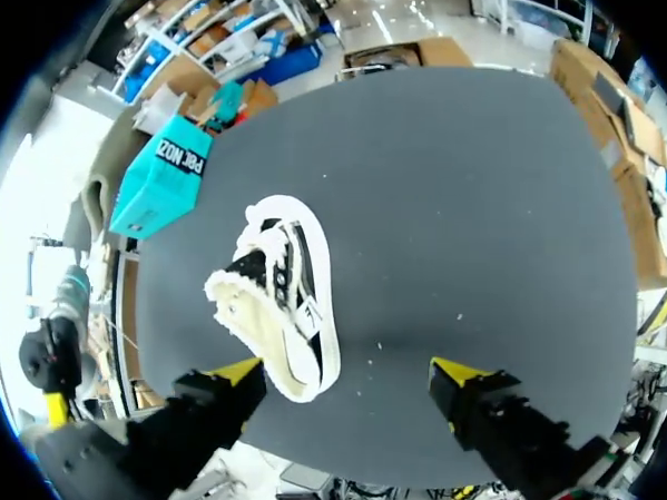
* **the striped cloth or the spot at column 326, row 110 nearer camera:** Can't see any striped cloth
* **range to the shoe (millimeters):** 205
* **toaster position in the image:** Not in the image
